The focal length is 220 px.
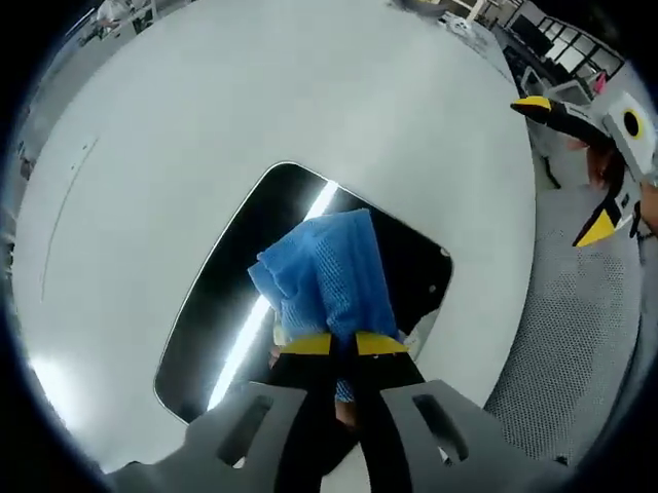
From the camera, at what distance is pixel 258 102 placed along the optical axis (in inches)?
6.60

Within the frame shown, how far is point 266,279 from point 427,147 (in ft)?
0.591

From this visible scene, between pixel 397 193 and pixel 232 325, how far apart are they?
0.508ft

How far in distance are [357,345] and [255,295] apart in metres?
0.074

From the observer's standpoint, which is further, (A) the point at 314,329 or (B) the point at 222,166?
(B) the point at 222,166

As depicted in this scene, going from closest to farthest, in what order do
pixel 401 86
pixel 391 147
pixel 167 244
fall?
pixel 167 244
pixel 391 147
pixel 401 86

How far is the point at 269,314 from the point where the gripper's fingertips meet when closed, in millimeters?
43

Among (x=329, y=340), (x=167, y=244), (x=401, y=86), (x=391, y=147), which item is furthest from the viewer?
(x=401, y=86)

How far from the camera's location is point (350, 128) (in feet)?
0.568

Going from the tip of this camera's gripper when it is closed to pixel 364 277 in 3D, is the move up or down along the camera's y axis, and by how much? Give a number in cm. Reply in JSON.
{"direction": "up", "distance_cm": 3.1}

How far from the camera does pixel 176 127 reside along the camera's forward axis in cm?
15.1

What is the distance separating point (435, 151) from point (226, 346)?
240mm

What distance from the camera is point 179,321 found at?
0.118m

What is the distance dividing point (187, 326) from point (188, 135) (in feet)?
0.550

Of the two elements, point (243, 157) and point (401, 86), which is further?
point (401, 86)

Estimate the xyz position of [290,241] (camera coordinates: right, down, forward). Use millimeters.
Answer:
(-27, 0, 122)

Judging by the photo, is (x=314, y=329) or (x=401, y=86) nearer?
(x=314, y=329)

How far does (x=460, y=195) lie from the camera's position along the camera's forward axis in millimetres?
176

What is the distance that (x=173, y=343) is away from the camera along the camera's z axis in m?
0.113

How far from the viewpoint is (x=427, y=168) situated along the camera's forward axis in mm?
176

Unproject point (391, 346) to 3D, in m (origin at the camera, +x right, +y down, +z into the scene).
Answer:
(0.025, 0.049, 0.092)

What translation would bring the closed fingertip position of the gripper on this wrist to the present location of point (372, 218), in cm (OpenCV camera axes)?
(2.7, -6.8, 3.1)

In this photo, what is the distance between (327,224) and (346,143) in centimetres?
8.9

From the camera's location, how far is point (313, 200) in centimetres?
15.0

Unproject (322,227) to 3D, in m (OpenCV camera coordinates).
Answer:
(-0.009, -0.008, 0.120)

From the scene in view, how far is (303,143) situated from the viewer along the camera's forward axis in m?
0.163

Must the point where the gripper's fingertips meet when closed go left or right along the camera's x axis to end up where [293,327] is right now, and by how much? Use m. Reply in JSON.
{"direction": "left", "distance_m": 0.022}
